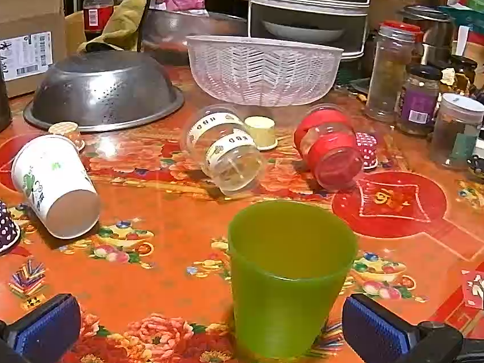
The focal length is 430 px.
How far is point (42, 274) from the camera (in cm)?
33.0
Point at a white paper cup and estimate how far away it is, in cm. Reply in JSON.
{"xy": [54, 184], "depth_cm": 33.9}
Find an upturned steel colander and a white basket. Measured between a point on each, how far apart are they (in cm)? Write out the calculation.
Upturned steel colander: pixel (105, 90), depth ≈ 57.8 cm
White basket: pixel (262, 70), depth ≈ 55.0 cm
Gap across the image ≈ 21.9 cm
Depth gap = 57.8 - 55.0 = 2.8 cm
Total distance = √(gap across the image² + depth gap²) = √(21.9² + 2.8²) = 22.1 cm
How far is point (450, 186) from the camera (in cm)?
47.1
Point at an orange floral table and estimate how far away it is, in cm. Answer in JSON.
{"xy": [154, 207], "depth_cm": 41.6}
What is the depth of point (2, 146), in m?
0.533
